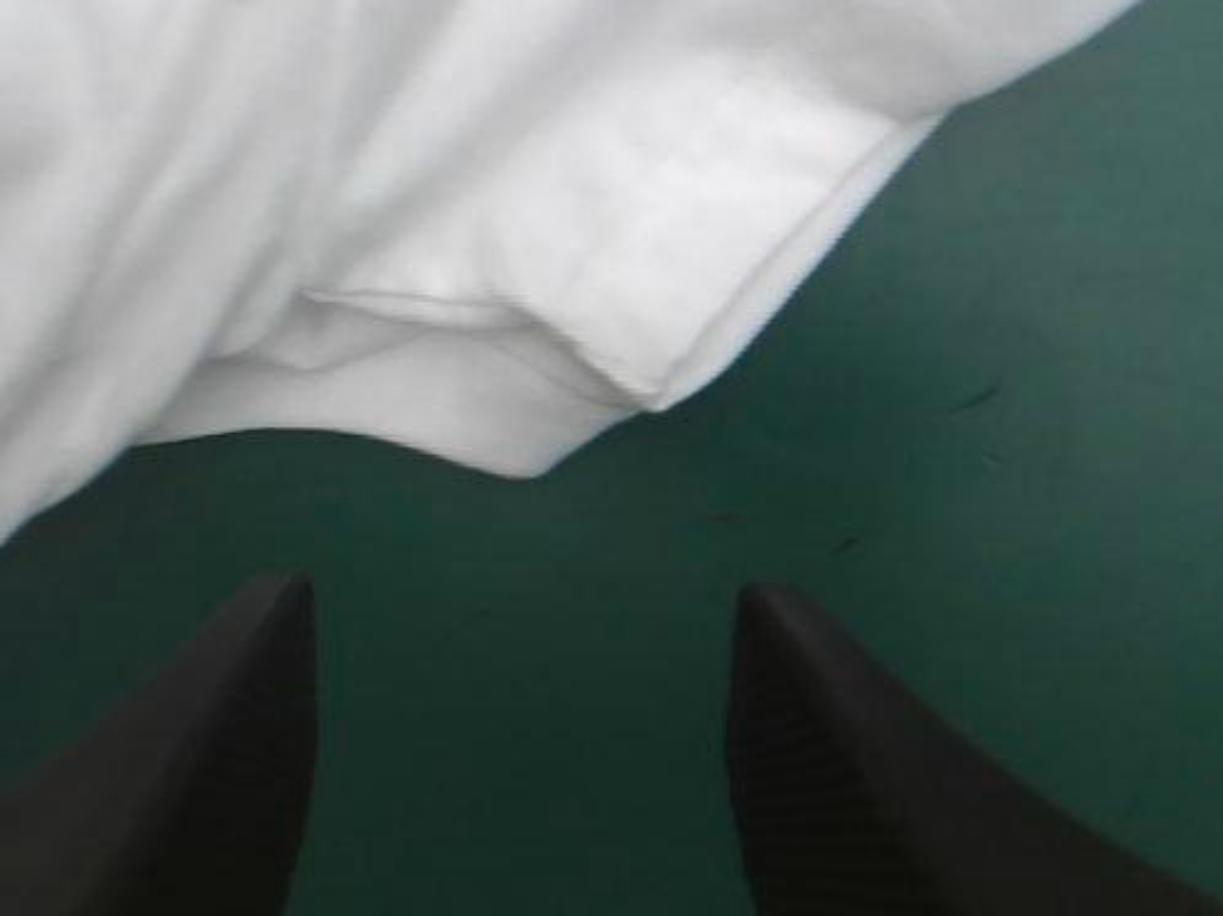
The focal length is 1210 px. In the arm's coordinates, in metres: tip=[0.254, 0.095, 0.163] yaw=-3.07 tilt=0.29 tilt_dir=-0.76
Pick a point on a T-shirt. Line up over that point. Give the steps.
T-shirt: at (430, 133)
Going straight down, the gripper lands at: (614, 473)
Offset right in the picture ≈ -0.028 m
Offset up in the picture ≈ 0.054 m
Picture right, in the arm's axes = (cos(yaw), sin(yaw)) = (cos(-3.07), sin(-3.07)) = (-0.997, -0.072)
Picture up, in the arm's axes = (-sin(yaw), cos(yaw)) = (0.072, -0.997)
Move = offset right × picture right + offset up × picture up = -0.028 × (-0.997, -0.072) + 0.054 × (0.072, -0.997) = (0.032, -0.052) m
New position = tip + move = (0.254, 0.095) + (0.032, -0.052) = (0.286, 0.043) m
Length of the move = √(0.032² + (-0.052)²) = 0.061 m
Already lined up (within 0.02 m)? 0.061 ≥ 0.02, so no
